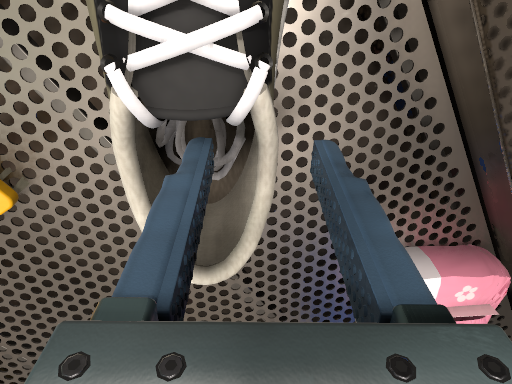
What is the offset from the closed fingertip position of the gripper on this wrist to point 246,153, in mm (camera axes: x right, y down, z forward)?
(-9, -6, 46)

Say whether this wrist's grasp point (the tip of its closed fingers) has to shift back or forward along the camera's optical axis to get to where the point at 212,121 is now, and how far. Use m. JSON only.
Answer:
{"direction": "forward", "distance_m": 0.026}

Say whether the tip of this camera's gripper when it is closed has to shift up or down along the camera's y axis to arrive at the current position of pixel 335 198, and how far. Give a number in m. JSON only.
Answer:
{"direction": "down", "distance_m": 0.020}

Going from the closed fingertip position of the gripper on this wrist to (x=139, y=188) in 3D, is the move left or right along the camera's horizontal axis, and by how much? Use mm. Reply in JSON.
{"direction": "left", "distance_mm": 55}

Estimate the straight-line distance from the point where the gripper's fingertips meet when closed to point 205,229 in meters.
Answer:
0.065

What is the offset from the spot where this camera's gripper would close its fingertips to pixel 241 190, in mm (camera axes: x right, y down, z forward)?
(-12, 17, 40)

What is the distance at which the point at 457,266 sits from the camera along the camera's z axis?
10.96 inches

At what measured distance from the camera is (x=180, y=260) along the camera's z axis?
9.1 centimetres

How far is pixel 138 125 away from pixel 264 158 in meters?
0.075

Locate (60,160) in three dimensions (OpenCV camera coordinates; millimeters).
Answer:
(-129, -21, 229)

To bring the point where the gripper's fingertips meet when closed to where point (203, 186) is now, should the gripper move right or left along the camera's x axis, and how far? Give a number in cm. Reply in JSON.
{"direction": "left", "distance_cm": 2.3}

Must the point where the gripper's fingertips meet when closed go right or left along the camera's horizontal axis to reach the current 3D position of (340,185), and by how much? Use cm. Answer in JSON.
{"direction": "right", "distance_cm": 2.8}

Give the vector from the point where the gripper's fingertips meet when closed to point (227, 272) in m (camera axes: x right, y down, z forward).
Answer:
(-0.017, 0.057, -0.001)

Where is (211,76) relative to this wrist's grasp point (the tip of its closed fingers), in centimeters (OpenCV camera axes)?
(-1.9, -2.3, -4.5)

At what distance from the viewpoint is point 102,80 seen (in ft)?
0.673

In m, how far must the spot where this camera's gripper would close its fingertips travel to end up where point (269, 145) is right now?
0.023

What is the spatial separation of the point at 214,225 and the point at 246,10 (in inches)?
4.95

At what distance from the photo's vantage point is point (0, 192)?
206 millimetres

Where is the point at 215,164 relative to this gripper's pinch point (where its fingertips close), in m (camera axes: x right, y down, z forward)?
(-0.027, 0.002, 0.038)
